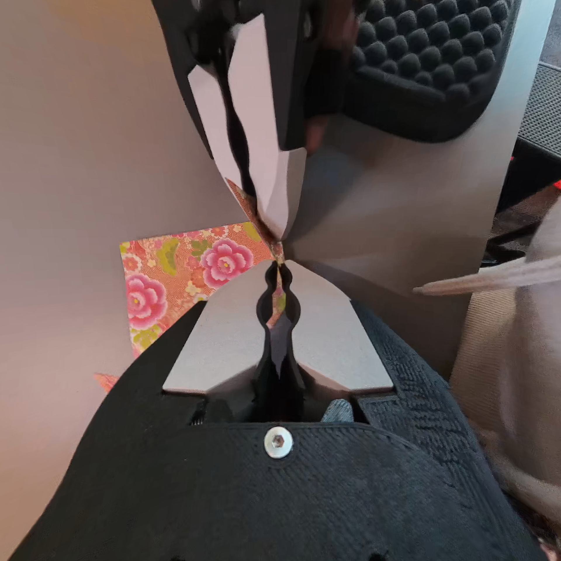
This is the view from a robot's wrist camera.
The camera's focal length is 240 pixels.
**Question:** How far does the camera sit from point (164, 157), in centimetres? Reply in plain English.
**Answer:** In this image, the depth of point (164, 157) is roughly 16.2 cm.

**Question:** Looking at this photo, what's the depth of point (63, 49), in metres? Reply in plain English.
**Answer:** The z-distance from the camera to point (63, 49) is 0.172 m.

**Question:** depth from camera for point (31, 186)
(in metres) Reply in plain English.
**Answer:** Point (31, 186) has a depth from the camera of 0.156 m.

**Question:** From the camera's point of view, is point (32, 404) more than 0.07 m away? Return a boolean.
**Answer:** true

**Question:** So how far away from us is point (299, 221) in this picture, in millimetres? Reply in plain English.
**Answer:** The range from the camera to point (299, 221) is 158 mm.

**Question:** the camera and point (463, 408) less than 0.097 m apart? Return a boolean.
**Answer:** false

